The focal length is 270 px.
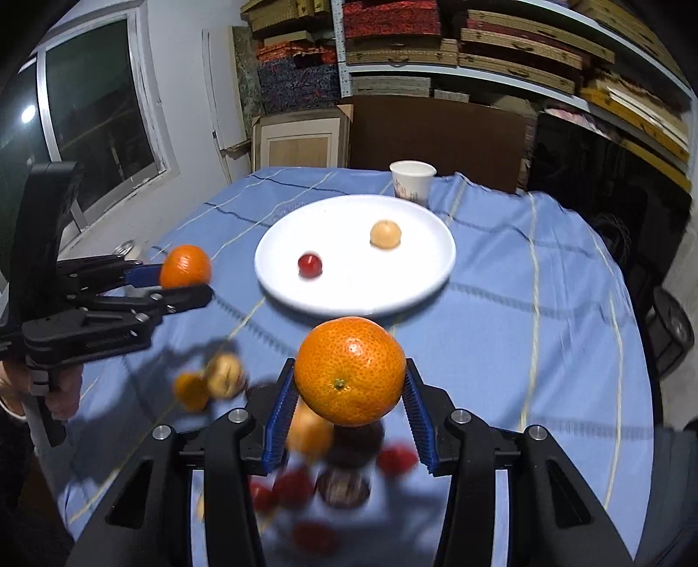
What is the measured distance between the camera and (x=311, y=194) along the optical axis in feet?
1.74

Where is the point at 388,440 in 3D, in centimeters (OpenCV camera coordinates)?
(3.1, 11.8, 19.9)

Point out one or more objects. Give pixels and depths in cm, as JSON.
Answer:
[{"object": "tangerine", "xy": [350, 370], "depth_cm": 9.7}]

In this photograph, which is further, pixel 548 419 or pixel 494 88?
pixel 494 88

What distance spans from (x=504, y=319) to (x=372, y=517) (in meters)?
0.24

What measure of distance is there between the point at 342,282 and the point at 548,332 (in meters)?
0.26

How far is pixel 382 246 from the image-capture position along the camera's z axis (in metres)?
0.36

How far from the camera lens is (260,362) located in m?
0.26

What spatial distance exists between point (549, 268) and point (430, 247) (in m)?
0.19

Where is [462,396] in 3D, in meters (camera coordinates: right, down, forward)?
(0.101, 0.090, 0.219)

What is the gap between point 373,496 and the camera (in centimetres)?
16.6

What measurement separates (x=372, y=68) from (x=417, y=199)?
1.07 m

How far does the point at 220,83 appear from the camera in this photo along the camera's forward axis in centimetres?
102.0

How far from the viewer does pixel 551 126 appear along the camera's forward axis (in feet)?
2.24

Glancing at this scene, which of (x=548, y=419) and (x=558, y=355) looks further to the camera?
(x=558, y=355)

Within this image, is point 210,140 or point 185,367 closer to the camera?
point 185,367

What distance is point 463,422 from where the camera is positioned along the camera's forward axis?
0.07 meters

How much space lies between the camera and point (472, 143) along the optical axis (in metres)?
0.97
